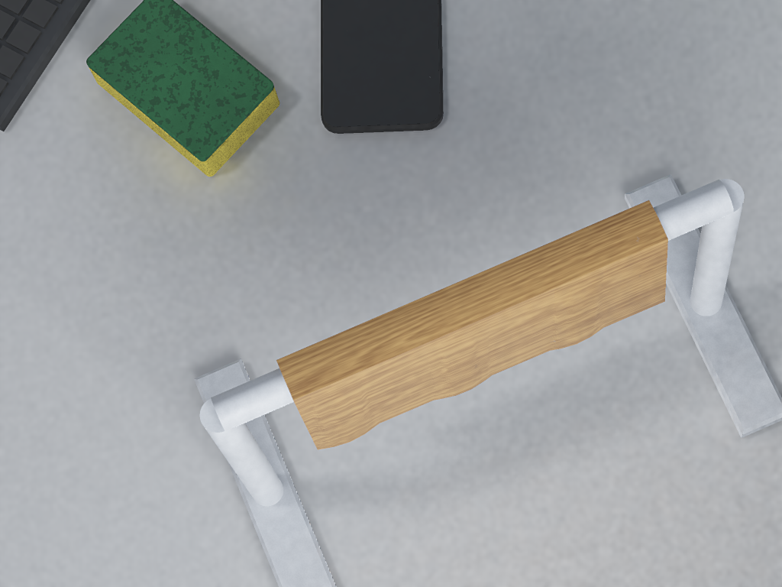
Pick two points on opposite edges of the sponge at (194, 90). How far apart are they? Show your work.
Actual size: about 10.4 cm
Edge pixels: (118, 26), (249, 136)
Apparent size = sqrt((249 - 118)^2 + (136 - 26)^2) = 171 px
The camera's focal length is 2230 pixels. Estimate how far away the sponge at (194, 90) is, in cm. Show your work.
Depth = focal length * actual size / apparent size = 2230 * 10.4 / 171 = 135.6 cm
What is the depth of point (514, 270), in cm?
110.9
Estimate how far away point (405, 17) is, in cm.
136.9
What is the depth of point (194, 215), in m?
1.351
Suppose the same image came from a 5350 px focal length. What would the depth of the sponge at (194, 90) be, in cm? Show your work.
Depth = focal length * actual size / apparent size = 5350 * 10.4 / 171 = 325.4 cm
